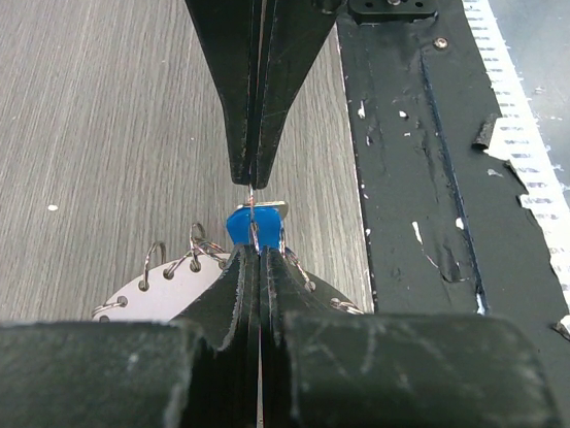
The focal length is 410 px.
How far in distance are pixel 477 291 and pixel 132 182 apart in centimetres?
21.5

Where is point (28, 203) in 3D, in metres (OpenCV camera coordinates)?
(-0.159, -0.006, 0.242)

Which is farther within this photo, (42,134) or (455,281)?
(42,134)

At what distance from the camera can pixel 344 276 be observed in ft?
0.76

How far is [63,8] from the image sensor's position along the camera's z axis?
0.32m

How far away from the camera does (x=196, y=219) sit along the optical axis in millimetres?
243

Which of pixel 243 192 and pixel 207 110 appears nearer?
pixel 243 192

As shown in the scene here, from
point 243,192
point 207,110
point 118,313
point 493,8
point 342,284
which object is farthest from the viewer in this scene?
point 493,8

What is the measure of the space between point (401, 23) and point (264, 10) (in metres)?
0.27

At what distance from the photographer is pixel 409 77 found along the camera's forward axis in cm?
29.9

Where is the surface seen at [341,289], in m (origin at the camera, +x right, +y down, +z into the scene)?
(0.031, 0.042, 0.228)

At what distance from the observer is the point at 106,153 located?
0.26m

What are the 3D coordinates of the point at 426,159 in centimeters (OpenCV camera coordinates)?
(9.2, -3.6, 26.8)

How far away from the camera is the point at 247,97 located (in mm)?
116

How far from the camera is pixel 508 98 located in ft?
0.96

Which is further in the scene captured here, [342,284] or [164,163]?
[164,163]

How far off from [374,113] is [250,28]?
7.85 inches

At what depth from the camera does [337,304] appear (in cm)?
15.6

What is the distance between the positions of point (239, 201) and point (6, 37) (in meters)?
0.24

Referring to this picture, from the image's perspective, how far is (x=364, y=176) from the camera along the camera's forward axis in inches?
10.24

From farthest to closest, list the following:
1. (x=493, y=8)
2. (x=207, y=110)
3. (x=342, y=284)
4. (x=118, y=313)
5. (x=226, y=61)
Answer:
(x=493, y=8)
(x=207, y=110)
(x=342, y=284)
(x=118, y=313)
(x=226, y=61)
